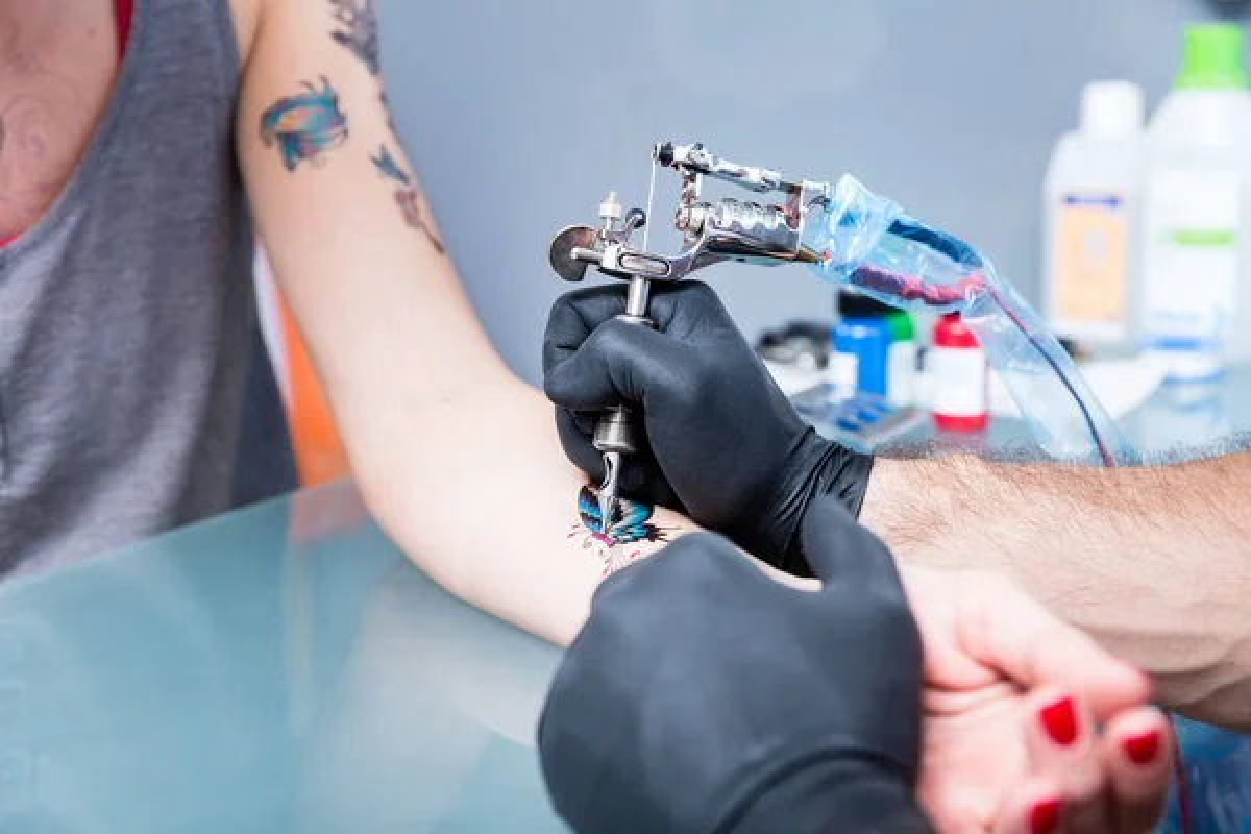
[request] I want to know how far the bottle with blue label at column 1095, row 219 is from the camera. In cm, please. Reply in plain English.
[reply] The depth is 127.5 cm.
[request] 240 cm — is point column 299, row 128 closer than that to the camera?
[reply] yes
[request] Tell me how far into the scene point column 643, row 607 sits, measured from the camera. In cm, please. Reply in plain English.
[reply] Its depth is about 67.7 cm.
